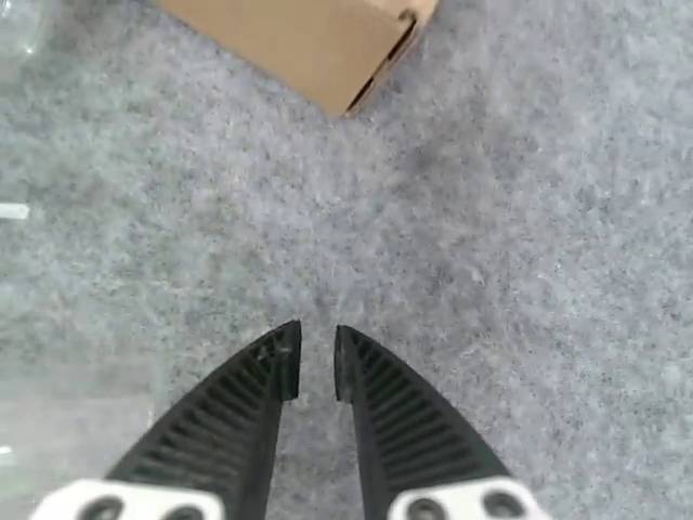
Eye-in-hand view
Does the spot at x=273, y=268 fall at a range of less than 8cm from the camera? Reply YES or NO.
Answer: NO
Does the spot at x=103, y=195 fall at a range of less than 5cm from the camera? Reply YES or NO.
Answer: NO
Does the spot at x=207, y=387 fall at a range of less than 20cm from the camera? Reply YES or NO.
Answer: YES
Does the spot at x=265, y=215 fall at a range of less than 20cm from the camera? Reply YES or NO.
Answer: YES
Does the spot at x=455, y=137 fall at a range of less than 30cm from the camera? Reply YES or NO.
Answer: YES
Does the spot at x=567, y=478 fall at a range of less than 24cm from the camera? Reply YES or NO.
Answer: YES
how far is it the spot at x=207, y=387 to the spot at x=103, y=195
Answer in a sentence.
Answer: The Euclidean distance from the spot at x=207, y=387 to the spot at x=103, y=195 measures 6.4cm.
